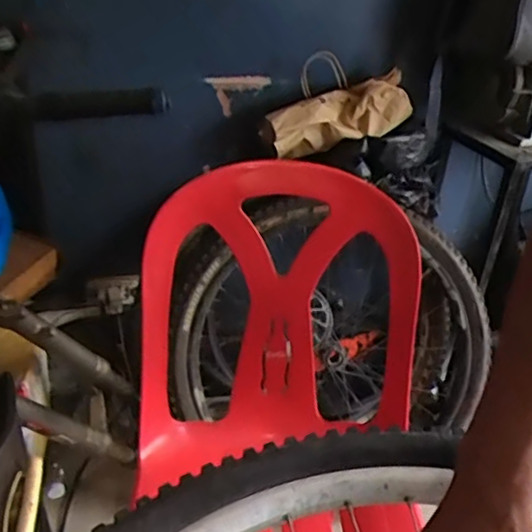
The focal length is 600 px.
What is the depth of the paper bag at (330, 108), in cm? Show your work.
Edges: (258, 134), (409, 95)
Real size ≈ 31.6 cm
Size in pixels = sqrt((409 - 258)^2 + (134 - 95)^2) = 156 px
Depth = focal length * real size / size in pixels = 600 * 31.6 / 156 = 121.5 cm
